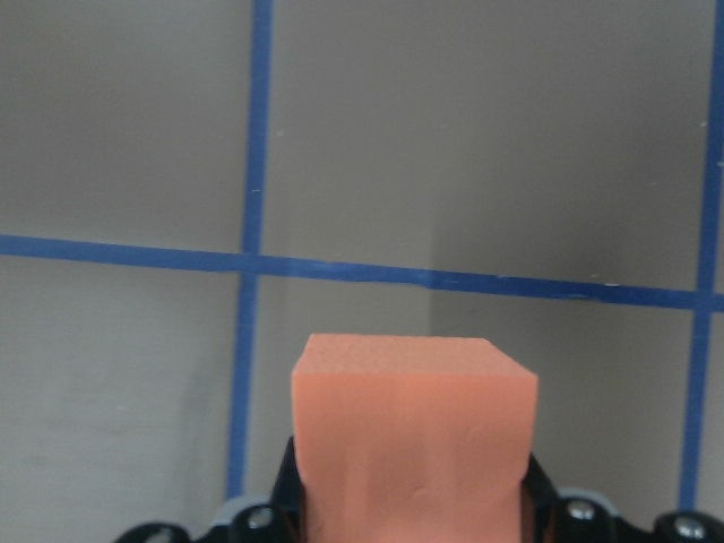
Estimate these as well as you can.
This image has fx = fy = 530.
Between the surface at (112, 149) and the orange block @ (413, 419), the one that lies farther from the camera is the surface at (112, 149).
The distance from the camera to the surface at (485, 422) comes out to 12.4 centimeters.
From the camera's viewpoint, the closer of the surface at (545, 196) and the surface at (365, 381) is the surface at (365, 381).
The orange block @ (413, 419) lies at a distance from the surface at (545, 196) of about 18.2 centimeters.
